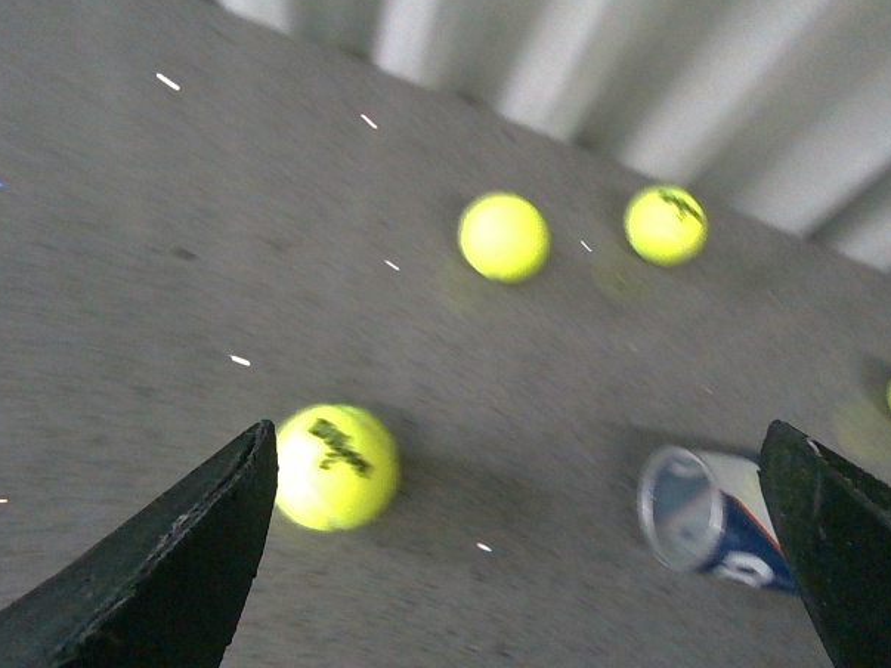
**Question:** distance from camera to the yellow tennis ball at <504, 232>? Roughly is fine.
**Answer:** 457 mm

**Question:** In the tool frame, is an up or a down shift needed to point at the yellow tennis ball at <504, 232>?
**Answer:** down

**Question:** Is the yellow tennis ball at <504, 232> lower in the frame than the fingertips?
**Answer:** no

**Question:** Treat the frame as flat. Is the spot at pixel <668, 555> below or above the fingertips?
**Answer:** below

